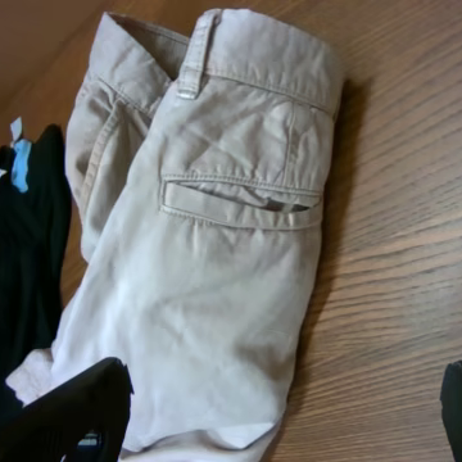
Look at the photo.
**Question:** Side offset from my fingertips to the cloth @ <199, 161>? (Unit: centimetres)
**Answer:** 4.9 to the left

**Question:** How far away does the cloth @ <199, 161> sit from the point where this was shot? (Unit: centimetres) Just the number.
**Answer:** 23.5

**Question:** In the tool frame, what's the up-or-down component of the offset to the cloth @ <199, 161> from the tool axis? (Unit: centimetres)
**Answer:** 0.9 up

